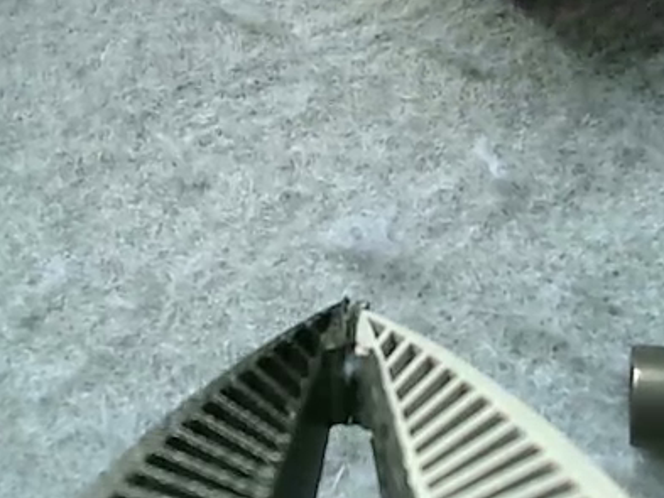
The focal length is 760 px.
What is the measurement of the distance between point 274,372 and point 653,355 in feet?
0.214

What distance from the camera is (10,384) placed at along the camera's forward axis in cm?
19.3

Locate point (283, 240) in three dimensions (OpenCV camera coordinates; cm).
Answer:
(-1.1, -0.2, 17.5)

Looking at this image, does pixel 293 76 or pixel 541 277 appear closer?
pixel 541 277

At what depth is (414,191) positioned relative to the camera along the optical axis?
0.166m

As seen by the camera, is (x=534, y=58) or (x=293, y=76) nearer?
(x=534, y=58)

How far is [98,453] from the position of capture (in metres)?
0.179

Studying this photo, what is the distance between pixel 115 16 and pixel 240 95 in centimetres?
5.0

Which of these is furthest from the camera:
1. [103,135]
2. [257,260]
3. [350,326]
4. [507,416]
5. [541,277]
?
[103,135]

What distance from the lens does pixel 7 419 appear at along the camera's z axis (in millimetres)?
190

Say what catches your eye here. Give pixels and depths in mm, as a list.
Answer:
- carpet (108, 105): 204 mm

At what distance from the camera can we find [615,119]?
0.154 m

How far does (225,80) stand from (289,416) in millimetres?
112

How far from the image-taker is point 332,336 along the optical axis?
122 mm

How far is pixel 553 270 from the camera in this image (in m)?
0.151

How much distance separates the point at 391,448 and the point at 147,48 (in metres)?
0.140

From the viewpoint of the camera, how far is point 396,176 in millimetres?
169

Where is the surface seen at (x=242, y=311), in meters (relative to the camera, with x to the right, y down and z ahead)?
(-0.020, 0.014, 0.174)
